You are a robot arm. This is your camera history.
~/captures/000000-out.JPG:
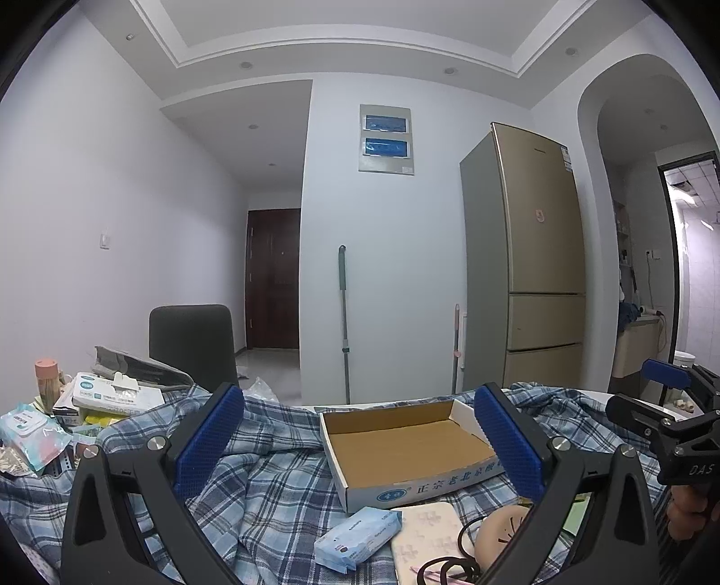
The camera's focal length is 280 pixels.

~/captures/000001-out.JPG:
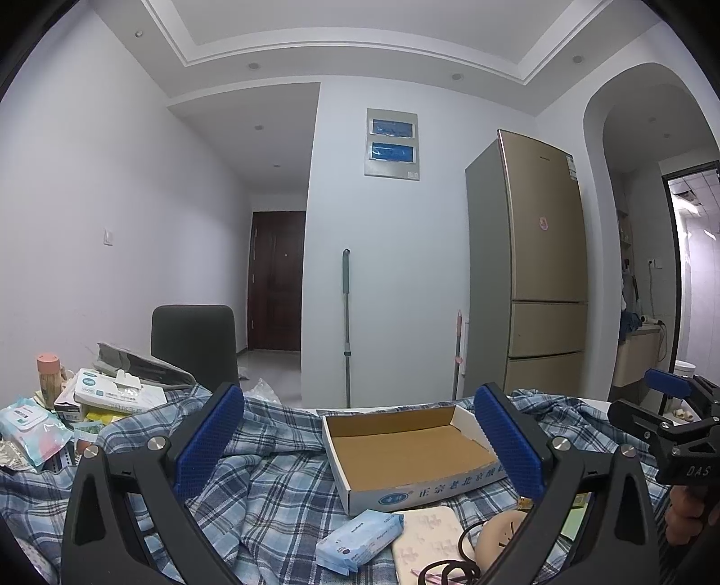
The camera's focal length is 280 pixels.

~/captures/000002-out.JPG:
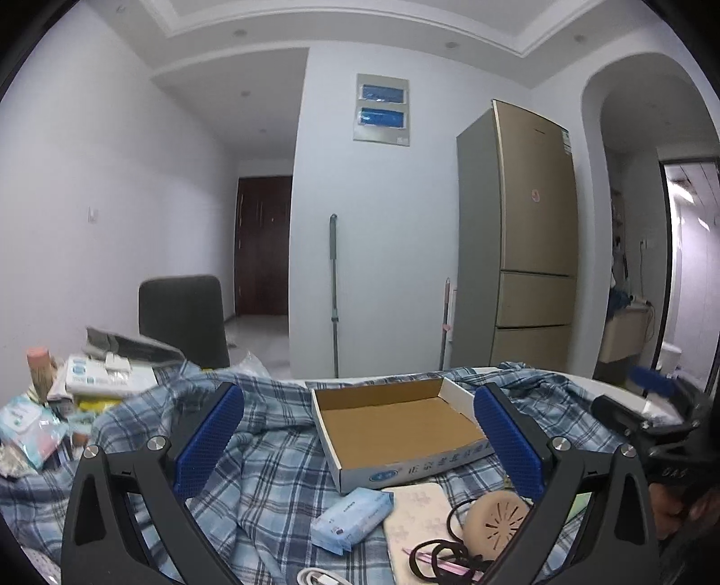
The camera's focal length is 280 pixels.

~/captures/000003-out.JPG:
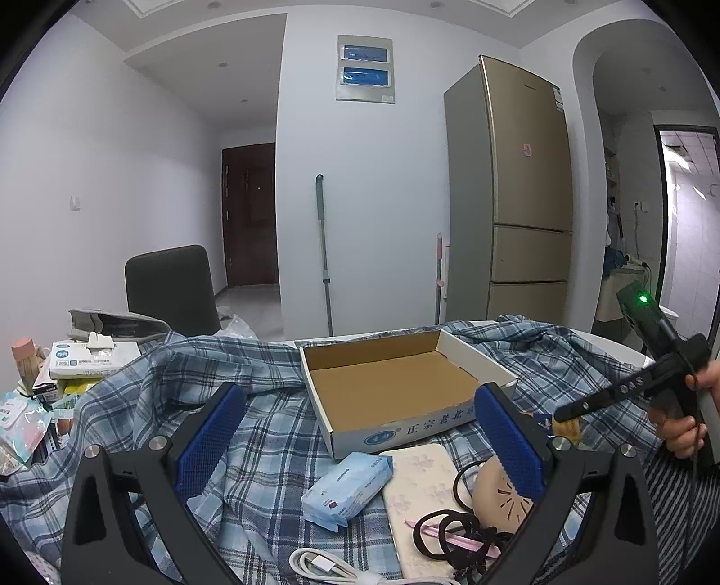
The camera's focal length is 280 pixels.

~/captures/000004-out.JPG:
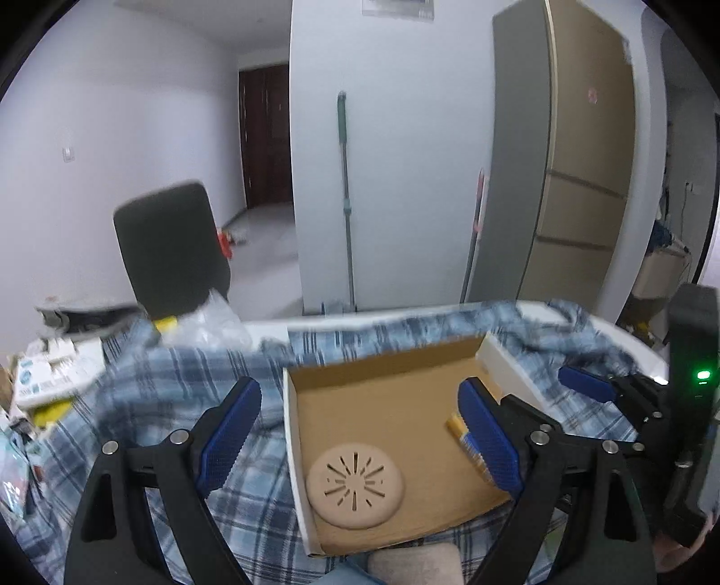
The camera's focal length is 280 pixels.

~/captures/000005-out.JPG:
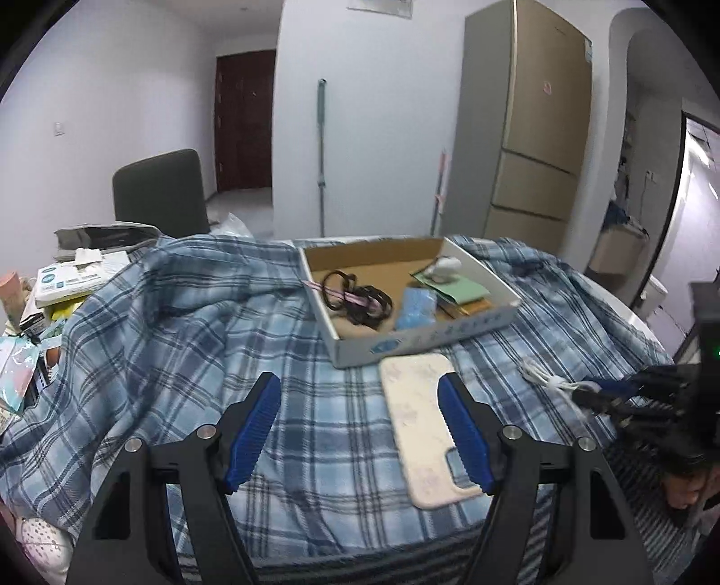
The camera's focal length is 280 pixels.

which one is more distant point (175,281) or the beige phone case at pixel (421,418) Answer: point (175,281)
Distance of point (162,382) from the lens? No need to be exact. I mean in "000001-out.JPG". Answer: 420 millimetres
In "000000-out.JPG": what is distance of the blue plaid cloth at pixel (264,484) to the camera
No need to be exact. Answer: 259 millimetres
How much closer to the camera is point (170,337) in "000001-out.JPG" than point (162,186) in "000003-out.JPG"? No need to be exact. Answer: 1070 millimetres
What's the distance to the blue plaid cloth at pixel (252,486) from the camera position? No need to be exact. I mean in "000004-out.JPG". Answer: 194 millimetres
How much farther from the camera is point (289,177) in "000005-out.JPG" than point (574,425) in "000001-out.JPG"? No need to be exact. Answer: 936 millimetres
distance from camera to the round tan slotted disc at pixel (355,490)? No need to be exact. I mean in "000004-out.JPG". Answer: 188 millimetres
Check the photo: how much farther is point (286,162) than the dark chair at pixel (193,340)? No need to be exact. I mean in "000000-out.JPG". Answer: 2000 millimetres
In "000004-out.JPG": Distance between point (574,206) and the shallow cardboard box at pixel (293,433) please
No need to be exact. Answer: 1117 millimetres
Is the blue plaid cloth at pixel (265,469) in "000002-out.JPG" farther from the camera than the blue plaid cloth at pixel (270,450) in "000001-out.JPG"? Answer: no
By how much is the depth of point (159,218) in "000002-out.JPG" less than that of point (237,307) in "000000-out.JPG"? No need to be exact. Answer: 1907 millimetres
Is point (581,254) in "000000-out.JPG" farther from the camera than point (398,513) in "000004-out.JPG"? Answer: yes
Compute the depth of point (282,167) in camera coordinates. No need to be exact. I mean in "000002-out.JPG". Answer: 3729 millimetres
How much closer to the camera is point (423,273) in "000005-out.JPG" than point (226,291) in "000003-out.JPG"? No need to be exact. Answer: 3432 millimetres
